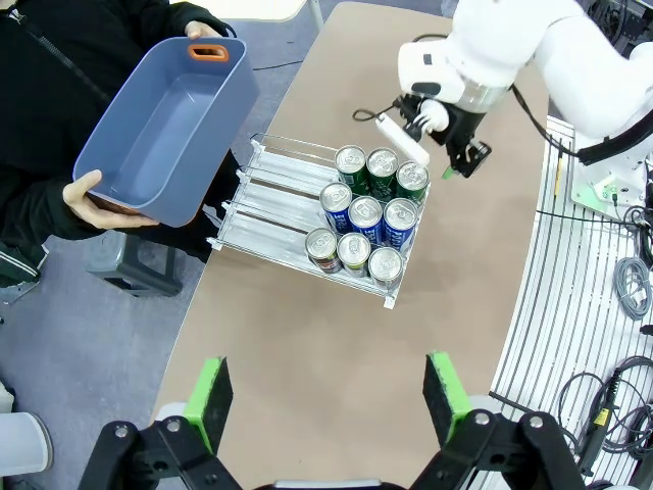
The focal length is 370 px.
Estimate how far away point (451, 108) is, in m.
0.385
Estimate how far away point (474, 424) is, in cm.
9.2
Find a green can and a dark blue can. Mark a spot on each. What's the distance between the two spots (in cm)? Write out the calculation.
Green can: pixel (382, 160), depth ≈ 56.9 cm
Dark blue can: pixel (365, 213), depth ≈ 55.0 cm
Gap across the image ≈ 9.2 cm
Depth gap = 56.9 - 55.0 = 1.9 cm
Straight-line distance = sqrt(gap across the image^2 + depth gap^2) = sqrt(9.2^2 + 1.9^2) = 9.4 cm
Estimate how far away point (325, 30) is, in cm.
84.7
